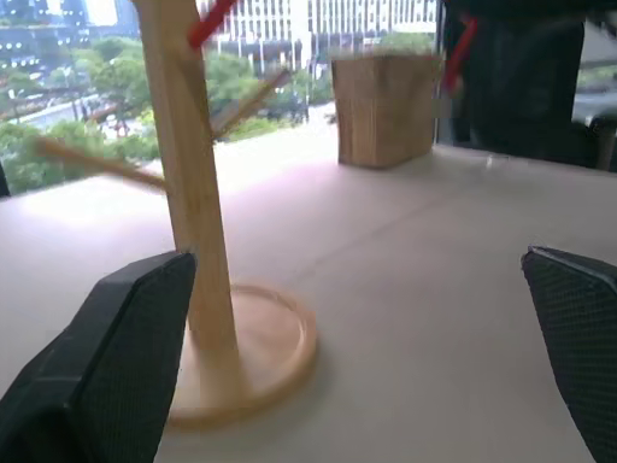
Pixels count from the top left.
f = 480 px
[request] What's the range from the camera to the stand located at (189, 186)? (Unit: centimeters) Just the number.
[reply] 21.9
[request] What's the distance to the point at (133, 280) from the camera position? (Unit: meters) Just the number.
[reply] 0.077
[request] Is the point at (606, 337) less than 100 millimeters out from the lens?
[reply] yes
